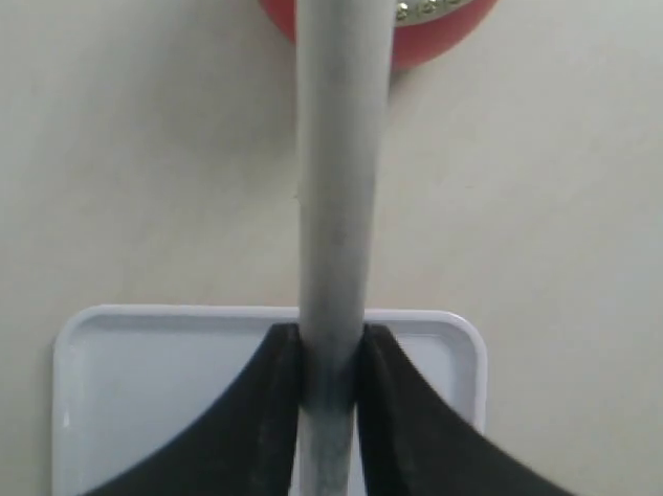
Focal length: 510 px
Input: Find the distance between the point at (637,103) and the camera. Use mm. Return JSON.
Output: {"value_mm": 311}
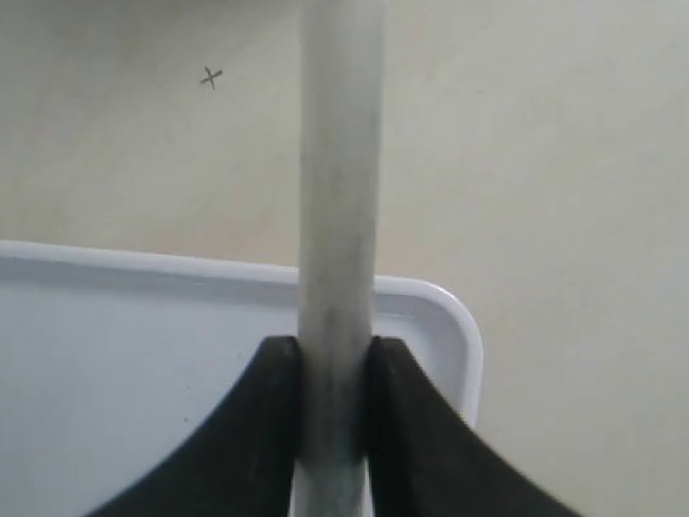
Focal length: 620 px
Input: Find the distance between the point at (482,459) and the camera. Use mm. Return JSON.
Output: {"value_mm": 79}
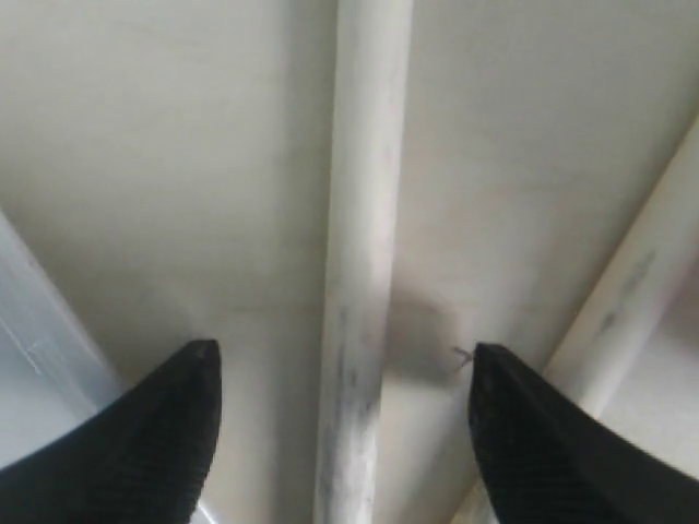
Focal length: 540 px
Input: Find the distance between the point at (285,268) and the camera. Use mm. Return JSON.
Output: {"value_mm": 119}
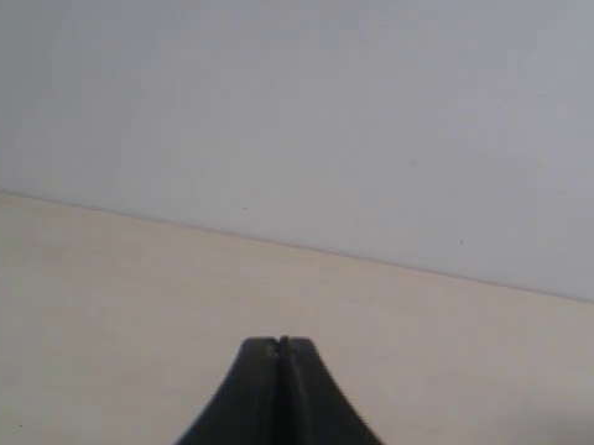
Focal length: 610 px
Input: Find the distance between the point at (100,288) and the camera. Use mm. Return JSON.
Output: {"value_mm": 547}
